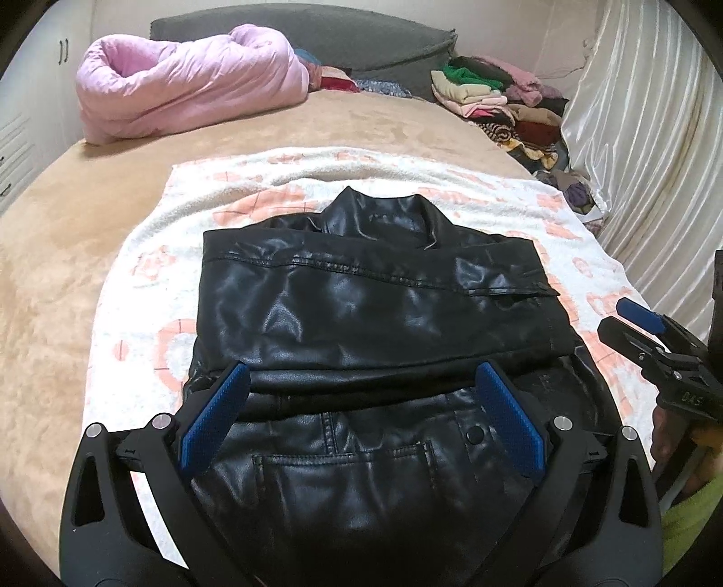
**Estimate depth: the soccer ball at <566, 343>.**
Not found.

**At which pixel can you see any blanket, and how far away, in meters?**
<149, 244>, 0.288 metres

